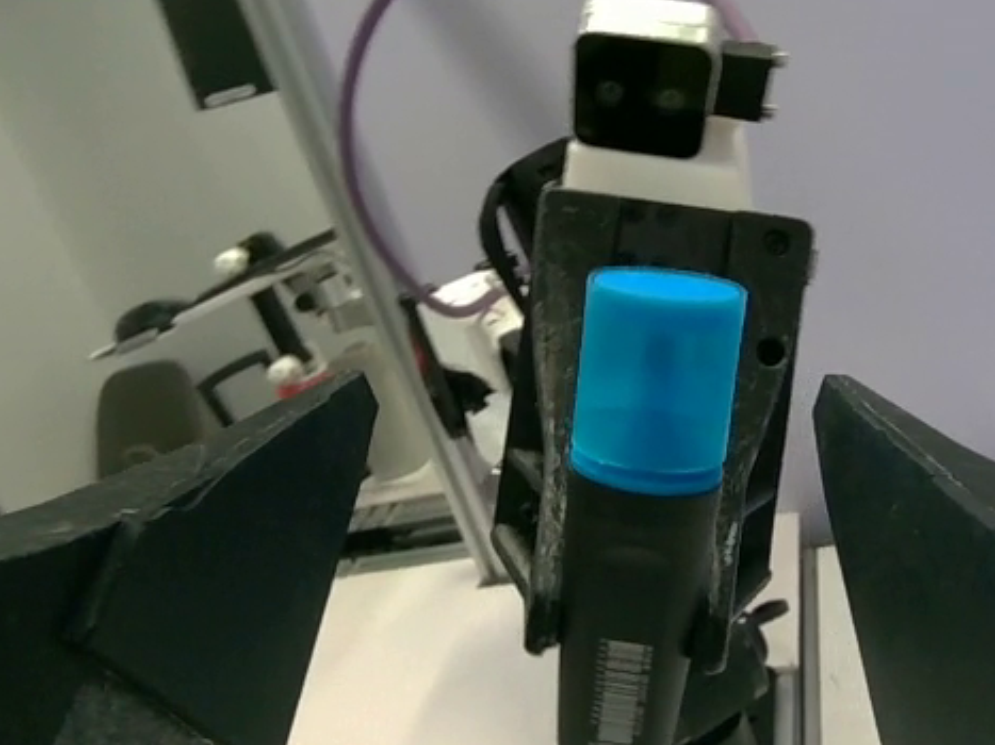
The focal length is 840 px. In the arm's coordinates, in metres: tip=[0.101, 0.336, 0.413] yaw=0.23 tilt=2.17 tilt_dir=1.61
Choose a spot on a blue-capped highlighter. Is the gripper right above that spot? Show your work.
Blue-capped highlighter: at (661, 328)
Going straight down, the gripper lands at: (669, 656)
Gap right in the picture ≈ 0.016 m
Gap up in the picture ≈ -0.014 m, after correcting for the viewing angle (in raw pixels, the point is above the landing spot)
Picture right, in the arm's axes = (cos(yaw), sin(yaw)) = (cos(0.23), sin(0.23)) = (0.974, 0.228)
Picture up, in the arm's axes = (-sin(yaw), cos(yaw)) = (-0.228, 0.974)
Move = gap right · picture right + gap up · picture up = 0.016 · (0.974, 0.228) + (-0.014) · (-0.228, 0.974) = (0.019, -0.010) m
Target = tip + move = (0.101, 0.336) + (0.019, -0.010) = (0.120, 0.326) m
Length of the move = √(0.019² + (-0.010)²) = 0.021 m
Lined up (within 0.02 m)? 0.021 ≥ 0.02, so no
